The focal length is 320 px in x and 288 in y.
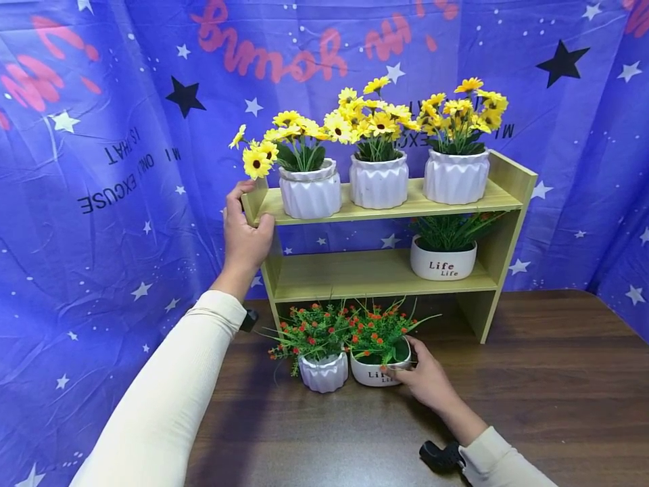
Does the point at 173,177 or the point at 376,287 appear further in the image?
the point at 173,177

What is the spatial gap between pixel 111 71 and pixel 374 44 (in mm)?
395

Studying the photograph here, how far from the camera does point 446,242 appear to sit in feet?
1.827

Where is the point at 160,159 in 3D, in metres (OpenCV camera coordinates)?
(-0.317, -0.181, 0.616)

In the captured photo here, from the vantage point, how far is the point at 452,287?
55.8 cm

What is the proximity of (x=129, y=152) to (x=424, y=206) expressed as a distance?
47.8cm

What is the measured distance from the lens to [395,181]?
454mm

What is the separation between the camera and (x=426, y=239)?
22.68 inches

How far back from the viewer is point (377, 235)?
677mm

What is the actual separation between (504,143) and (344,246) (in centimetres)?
37.7

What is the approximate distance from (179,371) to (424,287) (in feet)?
1.331

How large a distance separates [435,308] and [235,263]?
50.7 centimetres

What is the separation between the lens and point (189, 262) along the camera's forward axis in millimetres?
760

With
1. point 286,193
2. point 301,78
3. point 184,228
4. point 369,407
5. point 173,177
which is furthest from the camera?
point 184,228

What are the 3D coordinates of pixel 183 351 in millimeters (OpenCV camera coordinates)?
(-144, 122, 326)

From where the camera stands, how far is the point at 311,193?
0.441 m

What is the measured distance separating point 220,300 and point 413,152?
43.5 cm

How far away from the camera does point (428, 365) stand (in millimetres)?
515

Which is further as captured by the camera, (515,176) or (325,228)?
(325,228)

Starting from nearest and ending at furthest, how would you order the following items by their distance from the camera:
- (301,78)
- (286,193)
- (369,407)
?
(286,193) < (301,78) < (369,407)

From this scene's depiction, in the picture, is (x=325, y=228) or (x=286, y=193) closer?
(x=286, y=193)

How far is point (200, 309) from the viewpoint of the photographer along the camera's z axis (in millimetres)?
376

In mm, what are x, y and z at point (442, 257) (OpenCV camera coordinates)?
(208, 28, 552)
